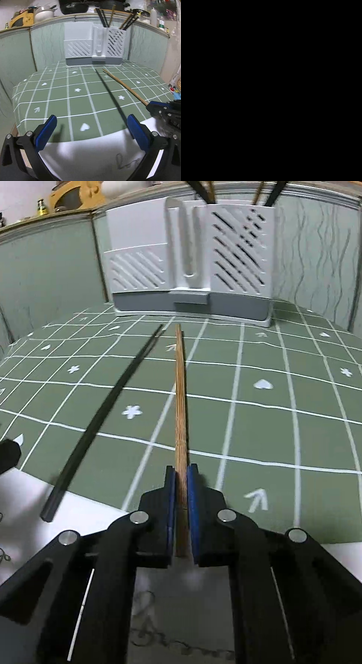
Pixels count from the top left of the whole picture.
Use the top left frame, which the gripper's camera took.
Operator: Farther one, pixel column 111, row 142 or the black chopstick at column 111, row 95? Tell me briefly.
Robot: The black chopstick at column 111, row 95 is the more distant one.
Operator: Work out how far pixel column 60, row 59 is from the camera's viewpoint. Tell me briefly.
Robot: Somewhere near 0.704 metres.
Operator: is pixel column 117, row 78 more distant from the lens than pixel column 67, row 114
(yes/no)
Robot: yes
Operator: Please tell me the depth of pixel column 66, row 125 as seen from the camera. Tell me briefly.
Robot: That's 0.136 metres.
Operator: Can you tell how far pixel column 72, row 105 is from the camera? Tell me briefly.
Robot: Maybe 0.173 metres.
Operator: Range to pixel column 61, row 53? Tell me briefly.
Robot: 0.670 metres, roughly.
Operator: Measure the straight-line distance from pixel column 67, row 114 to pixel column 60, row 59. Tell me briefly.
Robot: 0.678 metres
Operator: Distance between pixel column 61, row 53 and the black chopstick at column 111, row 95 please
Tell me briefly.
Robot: Just about 0.657 metres.
